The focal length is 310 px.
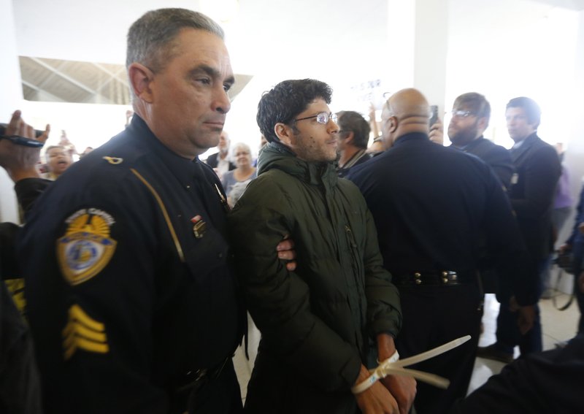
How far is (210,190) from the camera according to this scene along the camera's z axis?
1049 mm

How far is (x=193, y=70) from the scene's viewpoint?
85 centimetres

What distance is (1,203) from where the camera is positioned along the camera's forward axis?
2127mm

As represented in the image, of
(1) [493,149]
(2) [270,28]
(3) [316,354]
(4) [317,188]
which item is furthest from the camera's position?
(2) [270,28]

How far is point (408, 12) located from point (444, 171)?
2.39 meters

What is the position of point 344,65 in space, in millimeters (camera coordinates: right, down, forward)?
(1194, -3240, 7117)

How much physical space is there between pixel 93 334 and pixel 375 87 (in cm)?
352

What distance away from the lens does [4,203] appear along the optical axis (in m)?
2.15

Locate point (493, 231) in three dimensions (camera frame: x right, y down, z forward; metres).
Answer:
(1.05, 0.13, 1.62)

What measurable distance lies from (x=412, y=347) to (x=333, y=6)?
469 centimetres

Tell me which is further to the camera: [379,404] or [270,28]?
[270,28]

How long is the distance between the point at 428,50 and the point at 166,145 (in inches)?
122

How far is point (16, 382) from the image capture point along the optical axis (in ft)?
2.12

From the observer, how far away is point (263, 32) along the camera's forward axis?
548cm

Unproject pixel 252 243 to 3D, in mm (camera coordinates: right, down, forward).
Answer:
(-132, 123, 1048)

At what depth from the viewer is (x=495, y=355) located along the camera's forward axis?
8.55 ft

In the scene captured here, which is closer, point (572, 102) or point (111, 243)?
point (111, 243)

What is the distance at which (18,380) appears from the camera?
0.65 m

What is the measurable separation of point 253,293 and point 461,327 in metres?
1.12

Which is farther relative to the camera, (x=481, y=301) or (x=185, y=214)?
(x=481, y=301)

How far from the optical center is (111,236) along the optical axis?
0.65 m

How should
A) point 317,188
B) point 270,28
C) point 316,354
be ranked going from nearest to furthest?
point 316,354, point 317,188, point 270,28

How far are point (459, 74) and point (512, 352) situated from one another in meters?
7.44
